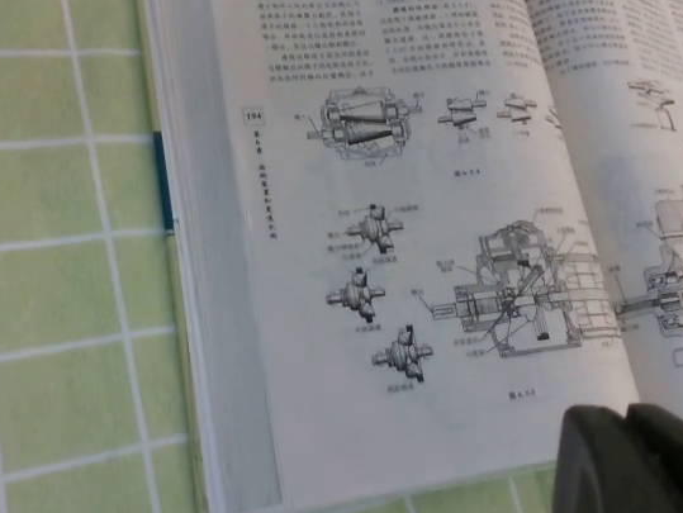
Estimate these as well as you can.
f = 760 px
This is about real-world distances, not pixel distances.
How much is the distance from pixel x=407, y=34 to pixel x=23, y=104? around 19.1 centimetres
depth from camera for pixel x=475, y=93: around 39.3 centimetres
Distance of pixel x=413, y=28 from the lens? around 40.3 centimetres
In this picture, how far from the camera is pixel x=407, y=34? around 39.9 centimetres
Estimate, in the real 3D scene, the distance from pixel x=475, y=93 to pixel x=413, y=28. around 4.8 centimetres
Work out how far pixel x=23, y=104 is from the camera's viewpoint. around 33.8 centimetres
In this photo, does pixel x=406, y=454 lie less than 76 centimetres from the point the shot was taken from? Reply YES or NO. YES
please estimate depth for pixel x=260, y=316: around 32.3 centimetres
